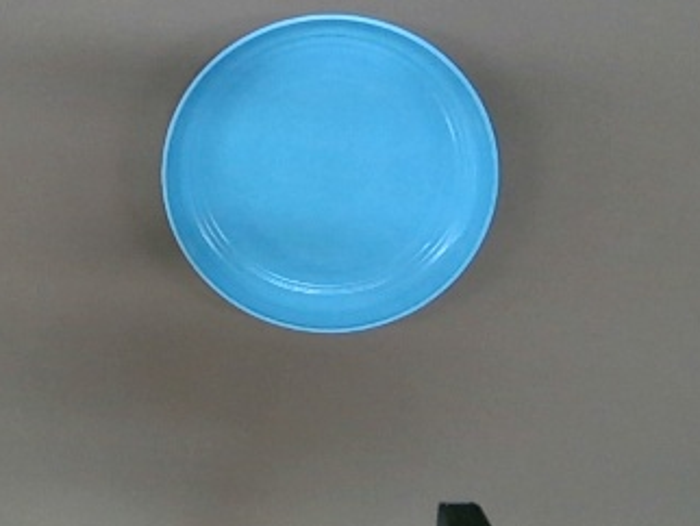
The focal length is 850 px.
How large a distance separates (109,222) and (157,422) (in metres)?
0.153

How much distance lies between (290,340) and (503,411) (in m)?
0.155

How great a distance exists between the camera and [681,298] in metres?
0.570

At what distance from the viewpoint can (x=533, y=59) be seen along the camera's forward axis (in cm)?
49.9

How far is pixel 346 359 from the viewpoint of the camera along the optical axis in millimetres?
575

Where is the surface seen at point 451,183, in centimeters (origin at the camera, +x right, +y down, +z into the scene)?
(6.0, -4.9, 52.1)

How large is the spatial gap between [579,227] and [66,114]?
1.066 feet

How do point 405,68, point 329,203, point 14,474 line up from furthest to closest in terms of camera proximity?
point 14,474, point 329,203, point 405,68

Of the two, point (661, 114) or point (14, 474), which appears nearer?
point (661, 114)

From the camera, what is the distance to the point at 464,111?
493 millimetres

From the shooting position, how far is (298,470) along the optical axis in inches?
24.10

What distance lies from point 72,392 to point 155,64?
240 millimetres

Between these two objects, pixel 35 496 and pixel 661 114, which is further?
pixel 35 496

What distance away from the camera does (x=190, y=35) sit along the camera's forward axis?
0.479 metres

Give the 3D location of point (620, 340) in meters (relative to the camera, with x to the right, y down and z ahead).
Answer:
(0.174, 0.049, 0.580)

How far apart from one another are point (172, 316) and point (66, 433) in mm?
126

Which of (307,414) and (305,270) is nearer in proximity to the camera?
(305,270)

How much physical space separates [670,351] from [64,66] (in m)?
0.429

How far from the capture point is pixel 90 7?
469 millimetres

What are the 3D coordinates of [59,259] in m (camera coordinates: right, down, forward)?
(-0.190, -0.002, 0.534)

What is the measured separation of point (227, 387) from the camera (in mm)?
580

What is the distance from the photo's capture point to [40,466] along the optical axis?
601 mm

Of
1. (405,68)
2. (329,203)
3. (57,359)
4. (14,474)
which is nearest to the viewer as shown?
(405,68)
